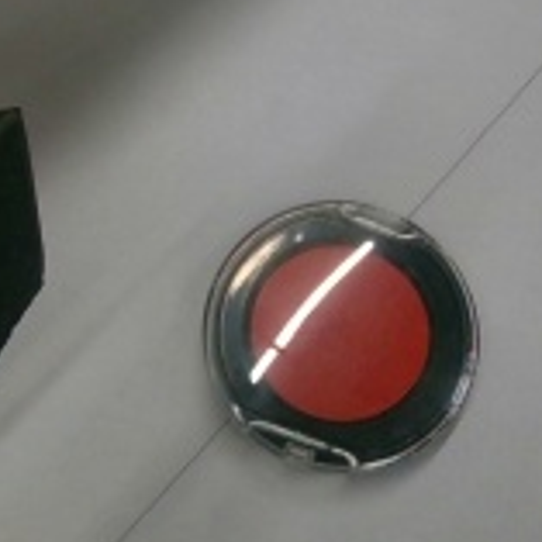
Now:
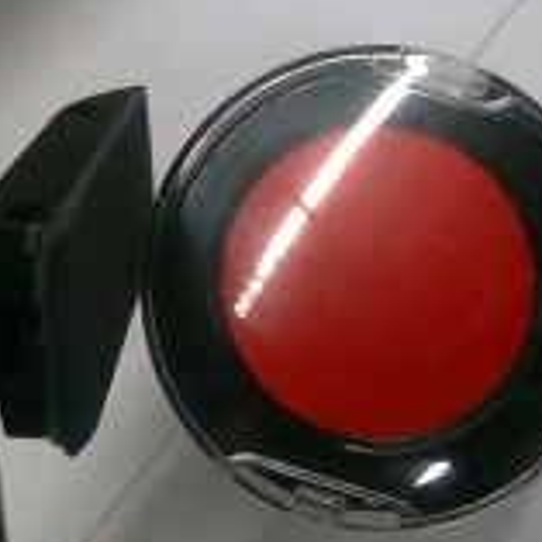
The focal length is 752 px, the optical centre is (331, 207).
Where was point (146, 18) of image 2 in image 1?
[203, 113]
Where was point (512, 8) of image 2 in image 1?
[495, 120]
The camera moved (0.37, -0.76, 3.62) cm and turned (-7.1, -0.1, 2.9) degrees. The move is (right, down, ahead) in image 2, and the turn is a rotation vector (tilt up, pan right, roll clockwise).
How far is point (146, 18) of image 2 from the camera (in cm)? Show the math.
Match in image 1: (203, 113)
Lens distortion: small
With the camera's turn undone = (203, 113) rotated by (7.1, 0.1, -2.9) degrees = (194, 23)
Parallax in x = 194 − 146 = 48 px
Pixels from centre = 194 − 331 = -137 px
Depth = (focal length × move right − pixels from centre × move ahead) / parallax = (752 × 0.37 − (-137) × 3.62) / 48 = (278.24 − (-495.94)) / 48 = 774.18 / 48 = 16.1 cm
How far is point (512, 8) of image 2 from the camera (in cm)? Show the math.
Match in image 1: (495, 120)
Lens distortion: small
With the camera's turn undone = (495, 120) rotated by (7.1, 0.1, -2.9) degrees = (493, 15)
Parallax in x = 493 − 512 = -19 px
Pixels from centre = 493 − 331 = 162 px
Depth = (focal length × move right − pixels from centre × move ahead) / parallax = (752 × 0.37 − 162 × 3.62) / (-19) = (278.24 − 586.44) / (-19) = -308.2 / (-19) = 16.2 cm
